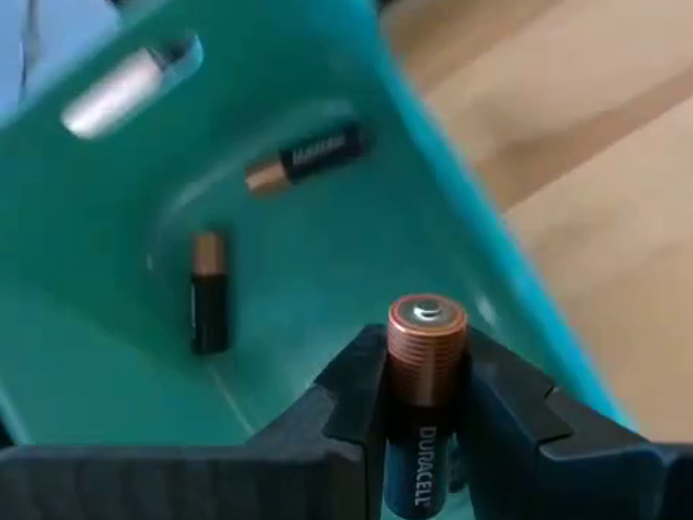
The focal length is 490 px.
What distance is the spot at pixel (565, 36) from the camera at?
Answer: 18.0 centimetres
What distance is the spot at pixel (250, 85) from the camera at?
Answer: 17.5 centimetres
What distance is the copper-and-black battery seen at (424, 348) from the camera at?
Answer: 8.0 centimetres
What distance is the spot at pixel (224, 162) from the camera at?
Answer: 20.1 centimetres
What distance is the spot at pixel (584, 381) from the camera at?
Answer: 15.0 centimetres
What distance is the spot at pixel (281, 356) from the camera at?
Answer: 20.4 centimetres
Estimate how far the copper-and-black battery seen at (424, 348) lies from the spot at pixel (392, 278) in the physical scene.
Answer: 11.5 centimetres
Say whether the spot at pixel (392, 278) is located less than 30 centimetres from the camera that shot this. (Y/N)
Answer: Y
